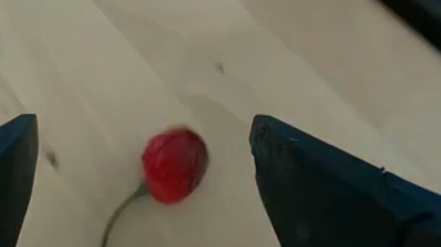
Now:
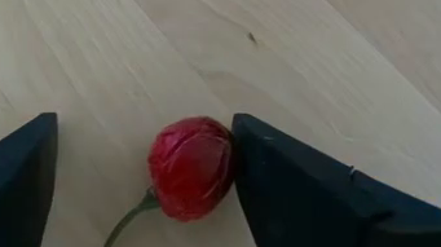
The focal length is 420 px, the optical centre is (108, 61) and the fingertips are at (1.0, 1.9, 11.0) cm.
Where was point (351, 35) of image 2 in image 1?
[300, 67]
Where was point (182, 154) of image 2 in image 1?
[167, 152]
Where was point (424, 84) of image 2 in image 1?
[358, 105]
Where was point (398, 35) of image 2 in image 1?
[339, 68]
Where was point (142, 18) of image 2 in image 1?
[135, 55]
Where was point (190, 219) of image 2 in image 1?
[172, 202]
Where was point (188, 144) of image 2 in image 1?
[171, 145]
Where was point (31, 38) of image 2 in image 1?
[50, 71]
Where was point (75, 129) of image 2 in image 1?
[83, 139]
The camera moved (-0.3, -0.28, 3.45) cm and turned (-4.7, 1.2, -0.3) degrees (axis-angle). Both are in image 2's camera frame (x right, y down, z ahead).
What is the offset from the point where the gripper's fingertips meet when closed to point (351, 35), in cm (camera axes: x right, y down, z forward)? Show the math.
Match in image 1: (300, 67)
Lens distortion: small
Without the rotation = (300, 67) rotated by (4.7, -1.2, 0.3) degrees = (290, 34)
Disparity in x = 290 − 351 = -61 px
Pixels from centre = 290 − 108 = 182 px
Depth = (focal length × move right − pixels from centre × move ahead) ÷ disparity = (420 × (-0.3) − 182 × 3.45) ÷ (-61) = (-126 − 627.9) ÷ (-61) = -753.9 ÷ (-61) = 12.4 cm
Right of the camera = (x − centre x) × depth ÷ focal length = (351 − 108) × 12.4 ÷ 420 = 7.2 cm
Down from the camera = (y − centre y) × depth ÷ focal length = (35 − 61) × 12.4 ÷ 420 = -0.8 cm
From the fingertips = (right, down, depth) − fingertips = (7.2, -0.8, 12.4) − (1.0, 1.9, 11.0) = (6.2, -2.7, 1.4) cm
Between the fingers? no
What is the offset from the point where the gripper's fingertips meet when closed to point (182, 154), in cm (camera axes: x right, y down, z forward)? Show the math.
Match in image 1: (167, 152)
Lens distortion: small
Without the rotation = (167, 152) rotated by (4.7, -1.2, 0.3) degrees = (157, 117)
Disparity in y = 117 − 154 = -37 px
Pixels from centre = 117 − 61 = 56 px
Depth = (focal length × move down − pixels from centre × move ahead) ÷ disparity = (420 × (-0.28) − 56 × 3.45) ÷ (-37) = (-117.6 − 193.2) ÷ (-37) = -310.8 ÷ (-37) = 8.4 cm
Right of the camera = (x − centre x) × depth ÷ focal length = (182 − 108) × 8.4 ÷ 420 = 1.5 cm
Down from the camera = (y − centre y) × depth ÷ focal length = (154 − 61) × 8.4 ÷ 420 = 1.9 cm
From the fingertips = (right, down, depth) − fingertips = (1.5, 1.9, 8.4) − (1.0, 1.9, 11.0) = (0.5, 0.0, -2.6) cm
Between the fingers? yes
